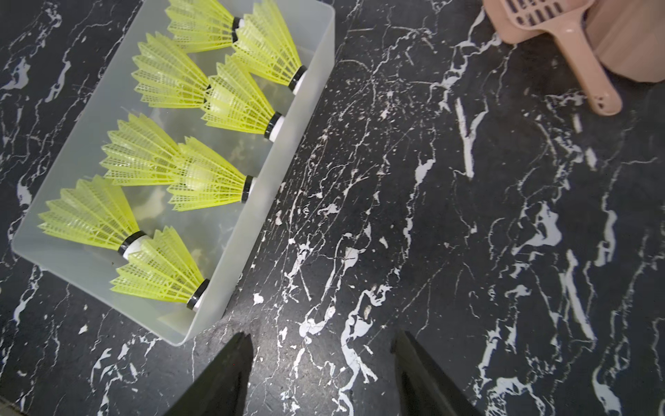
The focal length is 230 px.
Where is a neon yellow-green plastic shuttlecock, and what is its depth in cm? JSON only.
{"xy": [171, 85], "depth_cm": 21.5}
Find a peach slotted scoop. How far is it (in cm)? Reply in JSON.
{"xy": [555, 16], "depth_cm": 24.6}
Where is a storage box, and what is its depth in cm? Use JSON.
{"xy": [218, 231], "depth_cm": 23.9}
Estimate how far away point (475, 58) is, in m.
0.249
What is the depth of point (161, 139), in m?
0.213
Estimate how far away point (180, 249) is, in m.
0.205
